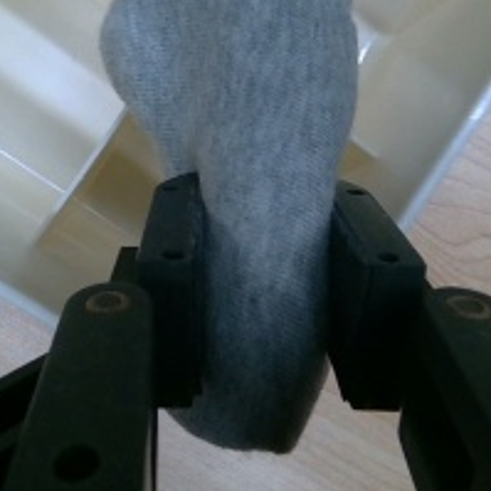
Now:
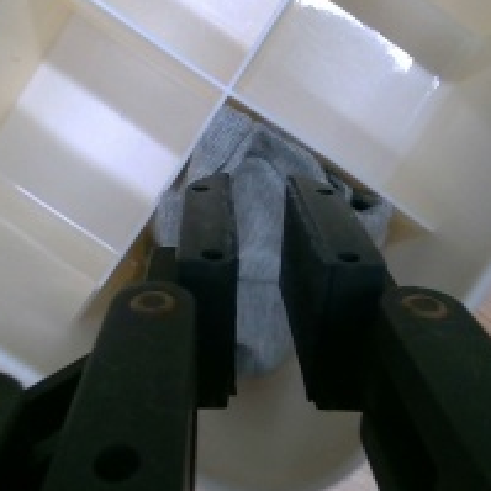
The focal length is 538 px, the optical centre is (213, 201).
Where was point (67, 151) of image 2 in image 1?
[15, 92]
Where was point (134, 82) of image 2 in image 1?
[85, 24]
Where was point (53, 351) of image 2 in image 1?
[10, 266]
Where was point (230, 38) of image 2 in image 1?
out of view
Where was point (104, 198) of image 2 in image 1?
[54, 141]
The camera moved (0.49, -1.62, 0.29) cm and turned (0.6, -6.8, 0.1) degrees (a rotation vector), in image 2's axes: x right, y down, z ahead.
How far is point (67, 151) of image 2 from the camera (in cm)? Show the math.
Match in image 1: (15, 92)
Lens distortion: small
Without the rotation = (15, 92) rotated by (-0.6, 6.8, -0.1) degrees = (85, 102)
Parallax in y = 102 - 151 = -49 px
Pixels from centre = 102 - 201 = -99 px
Depth = (focal length × move down - pixels from centre × move ahead) / parallax = (538 × (-1.62) - (-99) × 0.29) / (-49) = (-871.56 - (-28.71)) / (-49) = -842.85 / (-49) = 17.2 cm
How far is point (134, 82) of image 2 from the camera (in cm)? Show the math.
Match in image 1: (85, 24)
Lens distortion: small
Without the rotation = (85, 24) rotated by (-0.6, 6.8, -0.1) degrees = (151, 34)
Parallax in y = 34 - 82 = -48 px
Pixels from centre = 34 - 201 = -167 px
Depth = (focal length × move down - pixels from centre × move ahead) / parallax = (538 × (-1.62) - (-167) × 0.29) / (-48) = (-871.56 - (-48.43)) / (-48) = -823.13 / (-48) = 17.1 cm
